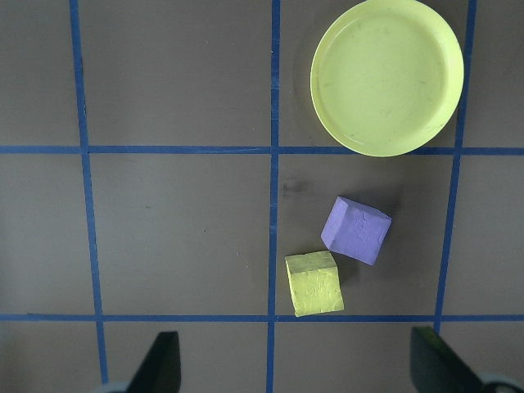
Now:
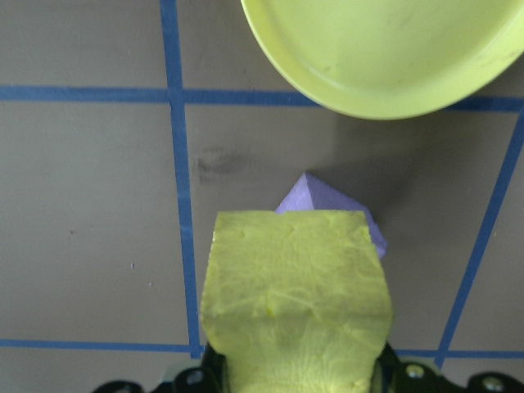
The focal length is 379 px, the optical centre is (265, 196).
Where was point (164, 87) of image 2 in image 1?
[269, 145]
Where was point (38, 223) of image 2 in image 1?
[186, 226]
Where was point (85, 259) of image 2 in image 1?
[210, 250]
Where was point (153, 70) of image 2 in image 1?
[264, 137]
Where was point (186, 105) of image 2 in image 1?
[279, 154]
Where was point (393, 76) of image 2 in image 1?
[385, 137]
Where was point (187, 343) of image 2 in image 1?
[266, 313]
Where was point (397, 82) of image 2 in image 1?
[388, 140]
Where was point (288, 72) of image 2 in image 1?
[334, 135]
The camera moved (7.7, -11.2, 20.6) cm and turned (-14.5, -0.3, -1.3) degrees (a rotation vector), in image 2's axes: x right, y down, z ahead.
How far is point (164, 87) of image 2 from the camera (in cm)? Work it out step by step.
In image 1: (269, 145)
Lens distortion: small
Corrected for the turn = (269, 145) rotated by (14.5, 0.3, 1.3) degrees = (274, 42)
Shift in x = 274 - 164 = 110 px
Pixels from centre = 274 - 265 = 9 px
Depth = (focal length * move right - pixels from centre * move ahead) / shift = (379 * 7.7 - 9 * 20.6) / 110 = (2918.3 - 185.4) / 110 = 2732.9 / 110 = 24.8 cm
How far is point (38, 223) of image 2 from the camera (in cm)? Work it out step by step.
In image 1: (186, 226)
Lens distortion: small
Corrected for the turn = (186, 226) rotated by (14.5, 0.3, 1.3) degrees = (188, 128)
Shift in x = 188 - 38 = 150 px
Pixels from centre = 188 - 265 = -77 px
Depth = (focal length * move right - pixels from centre * move ahead) / shift = (379 * 7.7 - (-77) * 20.6) / 150 = (2918.3 - (-1586.2)) / 150 = 4504.5 / 150 = 30.0 cm
